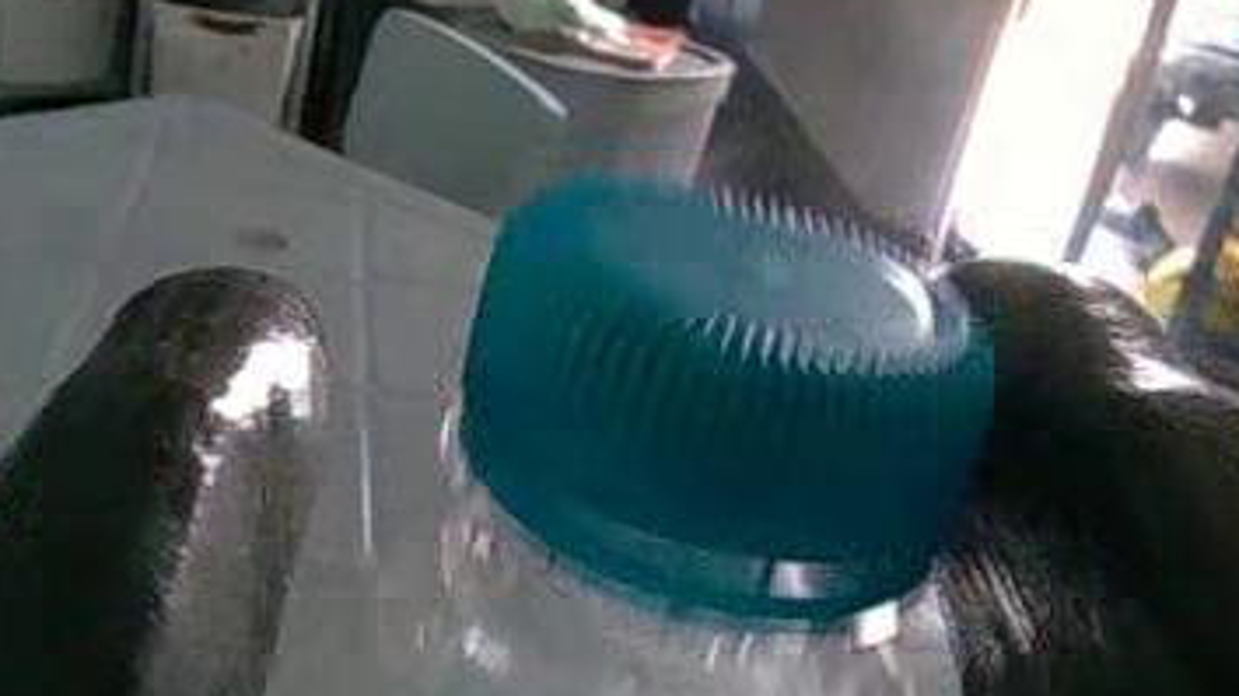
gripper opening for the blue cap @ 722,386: 3.0 cm.
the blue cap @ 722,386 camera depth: 7.7 cm.
